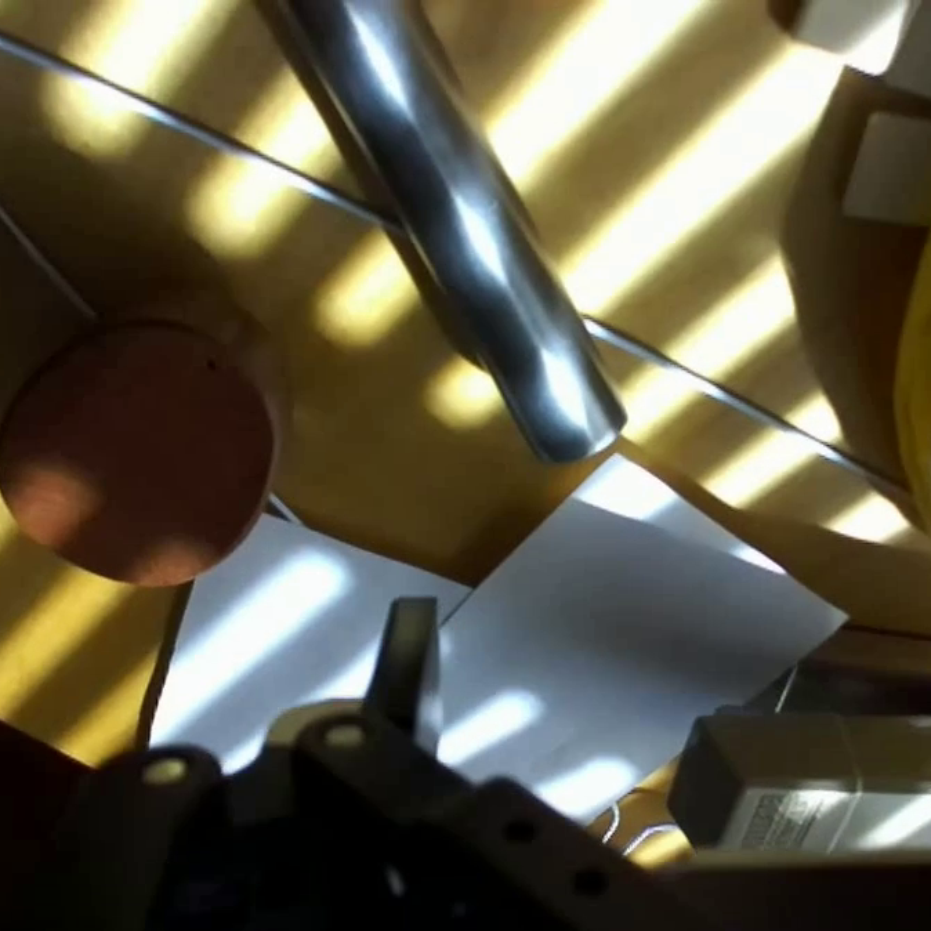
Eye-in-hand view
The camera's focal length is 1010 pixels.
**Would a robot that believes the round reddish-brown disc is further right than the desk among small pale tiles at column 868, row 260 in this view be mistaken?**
Yes.

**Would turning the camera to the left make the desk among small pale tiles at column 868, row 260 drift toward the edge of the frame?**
Yes.

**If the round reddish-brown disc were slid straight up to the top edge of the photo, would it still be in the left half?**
Yes.

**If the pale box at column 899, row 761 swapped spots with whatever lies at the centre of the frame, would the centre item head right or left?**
Right.

